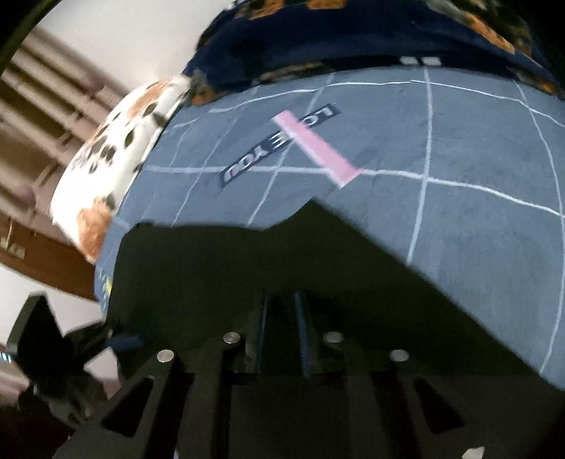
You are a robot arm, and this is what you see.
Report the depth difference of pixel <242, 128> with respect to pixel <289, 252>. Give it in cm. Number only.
11.6
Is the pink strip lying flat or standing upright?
Flat
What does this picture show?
A black piece of cloth lies on a blue sheet with white lines, with a spotted white pillow and a dark patterned cover nearby.
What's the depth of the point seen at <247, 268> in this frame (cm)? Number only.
14.2
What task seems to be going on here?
It looks like a black cloth is being handled or folded on a bed.
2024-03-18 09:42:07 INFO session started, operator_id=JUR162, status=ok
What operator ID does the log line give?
The operator ID is JUR162.
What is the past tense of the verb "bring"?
The past tense of "bring" is "brought".
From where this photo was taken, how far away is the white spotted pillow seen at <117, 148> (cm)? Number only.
42.7
